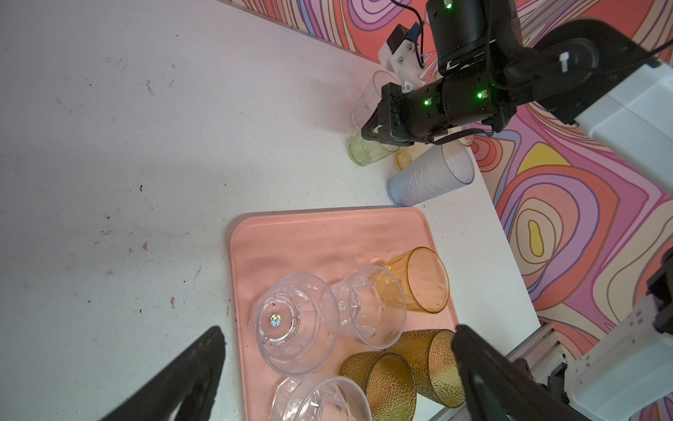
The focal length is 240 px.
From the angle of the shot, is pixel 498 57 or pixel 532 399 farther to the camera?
pixel 498 57

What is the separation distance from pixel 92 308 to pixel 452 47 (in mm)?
422

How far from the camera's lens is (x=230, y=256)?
0.292 meters

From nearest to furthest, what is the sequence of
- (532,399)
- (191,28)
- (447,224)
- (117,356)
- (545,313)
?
(532,399) → (117,356) → (191,28) → (447,224) → (545,313)

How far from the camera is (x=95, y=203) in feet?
0.802

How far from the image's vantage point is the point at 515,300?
1.894 feet

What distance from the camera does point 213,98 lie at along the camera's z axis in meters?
0.354

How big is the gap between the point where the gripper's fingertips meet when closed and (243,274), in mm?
228

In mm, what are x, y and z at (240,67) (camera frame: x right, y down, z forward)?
(-164, -220, 398)

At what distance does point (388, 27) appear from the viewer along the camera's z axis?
58.9cm

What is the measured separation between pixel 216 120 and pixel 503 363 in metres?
0.390

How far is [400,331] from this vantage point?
0.903 feet

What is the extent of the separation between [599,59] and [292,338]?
38.2 centimetres

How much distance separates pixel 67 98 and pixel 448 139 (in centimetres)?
44.7

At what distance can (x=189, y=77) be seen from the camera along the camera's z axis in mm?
345

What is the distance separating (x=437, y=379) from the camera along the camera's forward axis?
11.91 inches

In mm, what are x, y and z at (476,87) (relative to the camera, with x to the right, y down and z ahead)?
(144, -116, 245)

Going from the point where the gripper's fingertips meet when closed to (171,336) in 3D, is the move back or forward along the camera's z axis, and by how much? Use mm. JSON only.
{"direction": "forward", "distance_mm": 144}

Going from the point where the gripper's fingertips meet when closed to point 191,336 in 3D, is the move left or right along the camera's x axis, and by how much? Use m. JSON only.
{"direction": "left", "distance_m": 0.154}

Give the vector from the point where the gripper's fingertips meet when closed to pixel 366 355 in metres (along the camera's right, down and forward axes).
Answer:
(0.034, 0.114, 0.184)

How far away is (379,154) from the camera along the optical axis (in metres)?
0.432

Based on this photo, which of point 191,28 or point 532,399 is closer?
point 532,399

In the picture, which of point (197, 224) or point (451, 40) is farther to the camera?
point (197, 224)

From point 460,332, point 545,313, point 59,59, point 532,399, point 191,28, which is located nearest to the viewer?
point 532,399

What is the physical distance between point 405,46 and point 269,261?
0.330m

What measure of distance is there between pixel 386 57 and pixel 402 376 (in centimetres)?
40.4

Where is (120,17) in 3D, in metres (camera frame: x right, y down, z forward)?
(-0.299, -0.243, 0.324)
